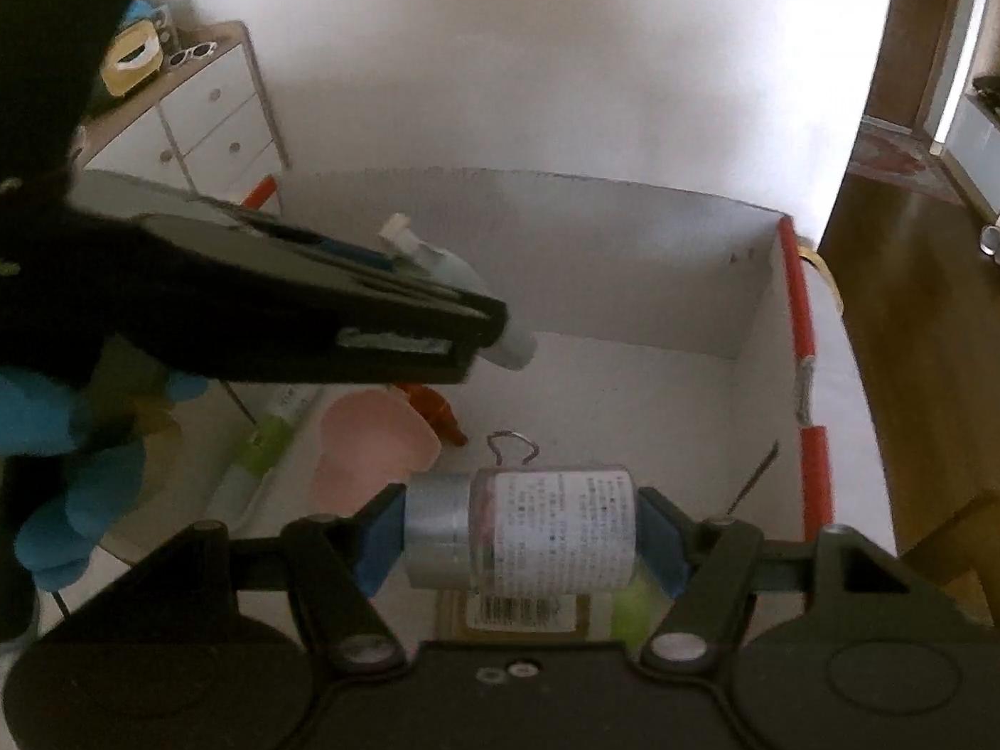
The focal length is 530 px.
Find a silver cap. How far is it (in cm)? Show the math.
Pixel: (438, 556)
Endpoints: (404, 531), (469, 531)
Size in the image = 469 − 404 = 65 px
Real size ≈ 1.6 cm
Distance from the camera = focal length × real size ÷ size in the image = 530 × 1.6 ÷ 65 = 13.0 cm
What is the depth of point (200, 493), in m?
0.235
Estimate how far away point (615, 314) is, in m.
0.294
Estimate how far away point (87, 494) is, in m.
0.091
